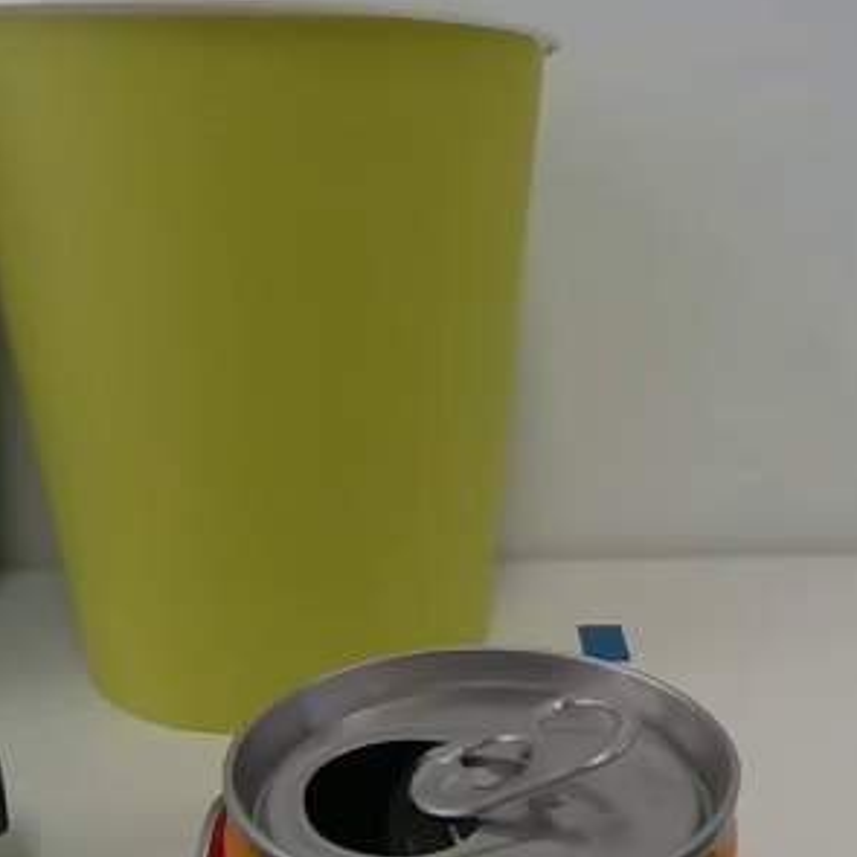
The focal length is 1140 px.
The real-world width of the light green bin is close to 17.0 cm.
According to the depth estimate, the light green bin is 34.2 cm from the camera.
